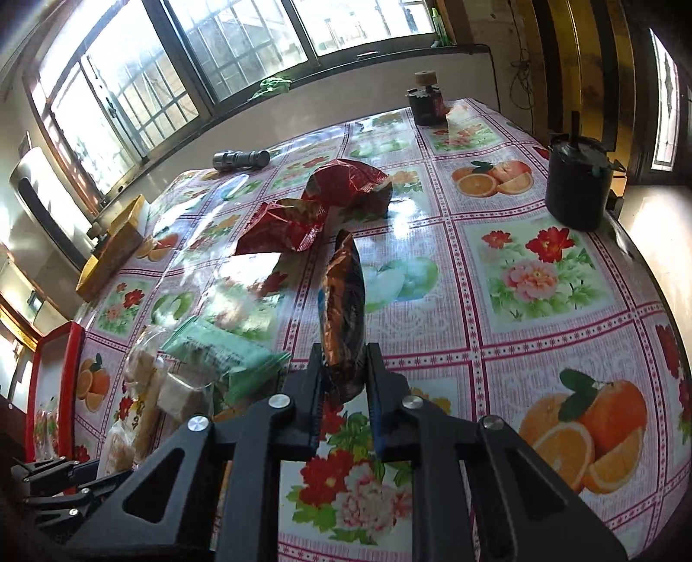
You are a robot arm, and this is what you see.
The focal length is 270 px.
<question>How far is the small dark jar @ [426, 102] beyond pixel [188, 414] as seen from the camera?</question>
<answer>173 millimetres</answer>
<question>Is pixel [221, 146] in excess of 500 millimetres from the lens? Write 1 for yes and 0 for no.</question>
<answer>1</answer>
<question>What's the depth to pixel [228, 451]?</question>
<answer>60 millimetres</answer>
